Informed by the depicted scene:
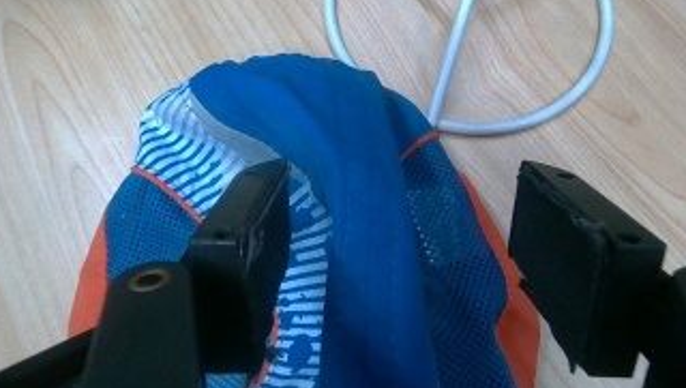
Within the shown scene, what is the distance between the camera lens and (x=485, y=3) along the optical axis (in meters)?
0.223

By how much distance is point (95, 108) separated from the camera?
22.0 centimetres

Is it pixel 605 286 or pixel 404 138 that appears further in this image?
pixel 404 138

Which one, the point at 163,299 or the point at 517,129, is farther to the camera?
the point at 517,129

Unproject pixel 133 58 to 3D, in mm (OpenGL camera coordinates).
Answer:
(-101, 66, -226)

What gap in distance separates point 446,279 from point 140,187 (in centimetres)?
10.7

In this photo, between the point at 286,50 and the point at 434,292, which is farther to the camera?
the point at 286,50

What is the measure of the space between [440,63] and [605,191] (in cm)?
9.3

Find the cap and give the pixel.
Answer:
[352,273]

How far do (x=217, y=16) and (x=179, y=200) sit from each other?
115mm

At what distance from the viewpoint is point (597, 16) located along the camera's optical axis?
0.717 ft

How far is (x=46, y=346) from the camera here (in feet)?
0.637

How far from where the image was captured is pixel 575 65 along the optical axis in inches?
8.38

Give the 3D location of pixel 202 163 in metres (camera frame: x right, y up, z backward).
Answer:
(-0.047, 0.010, -0.158)

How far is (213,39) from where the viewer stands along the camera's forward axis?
0.226 m

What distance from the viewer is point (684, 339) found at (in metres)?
0.059

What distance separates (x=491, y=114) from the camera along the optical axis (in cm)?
20.9

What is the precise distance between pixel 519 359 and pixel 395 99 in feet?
0.331
